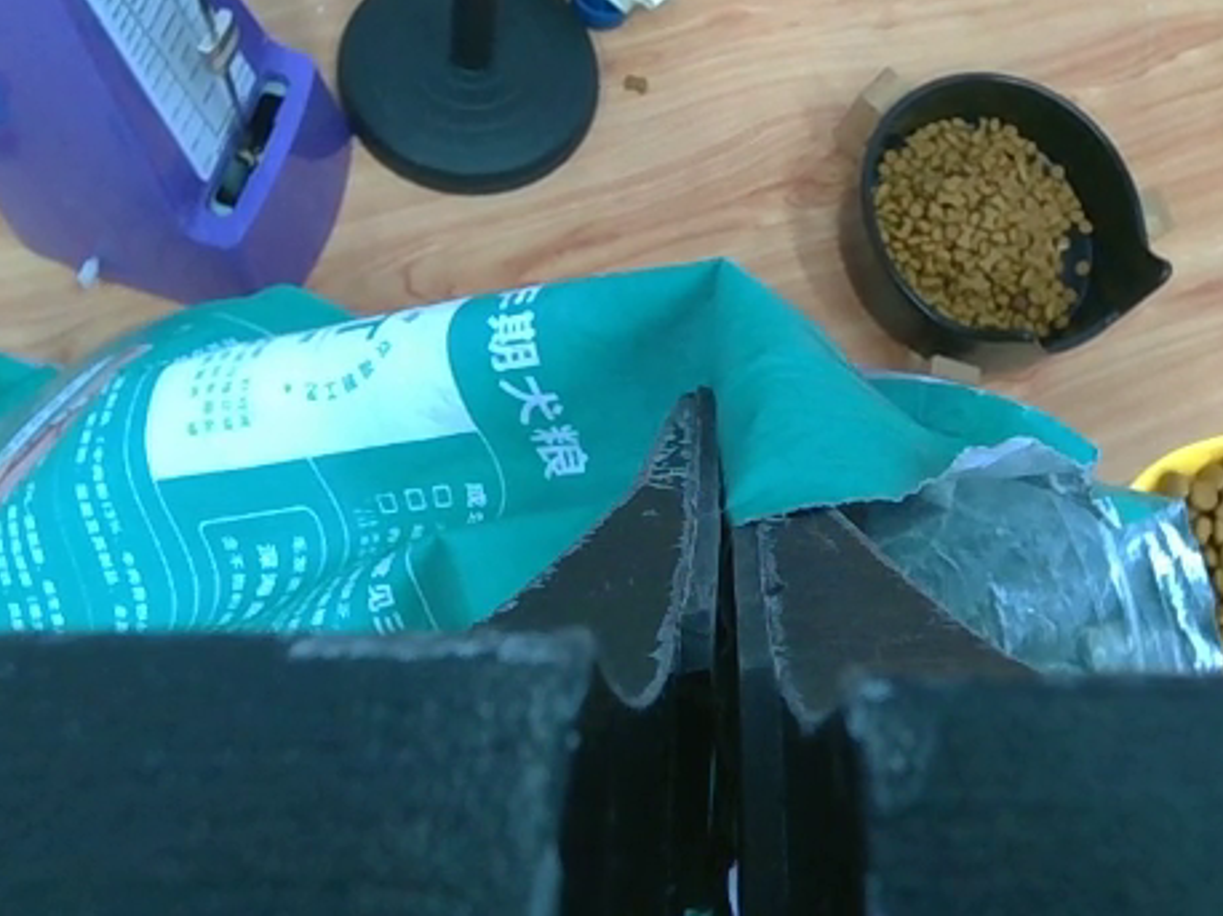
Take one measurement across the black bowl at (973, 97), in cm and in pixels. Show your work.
Real size ~ 13.2 cm
Opposite edges: (853, 280), (1122, 161)
Size in the image = sqrt((1122 - 853)**2 + (280 - 161)**2) = 294 px
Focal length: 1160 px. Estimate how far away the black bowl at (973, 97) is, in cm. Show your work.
Depth = focal length * real size / size in the image = 1160 * 13.2 / 294 = 52.1 cm
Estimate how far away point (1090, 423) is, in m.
0.517
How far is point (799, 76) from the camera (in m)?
0.541
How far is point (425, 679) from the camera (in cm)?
3.4
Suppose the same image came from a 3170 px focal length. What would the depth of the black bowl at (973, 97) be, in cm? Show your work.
Depth = focal length * real size / size in the image = 3170 * 13.2 / 294 = 142.3 cm
